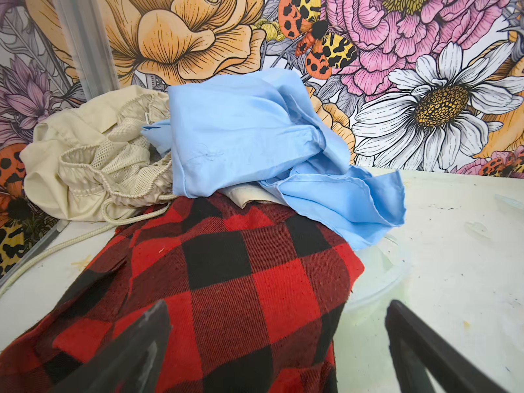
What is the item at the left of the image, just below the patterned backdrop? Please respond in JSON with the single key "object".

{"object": "cream-coloured mesh drawstring bag"}

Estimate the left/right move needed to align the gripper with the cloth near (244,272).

left: 2.2 centimeters

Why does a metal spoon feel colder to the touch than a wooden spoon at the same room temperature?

Metal conducts heat away from the skin more quickly than wood does.

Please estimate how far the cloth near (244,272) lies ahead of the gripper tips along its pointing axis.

roughly 4.3 centimeters

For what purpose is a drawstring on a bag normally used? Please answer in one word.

Closing

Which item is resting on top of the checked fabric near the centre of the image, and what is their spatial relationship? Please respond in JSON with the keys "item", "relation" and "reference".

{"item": "light blue cloth", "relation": "on", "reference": "red and black checked fabric"}

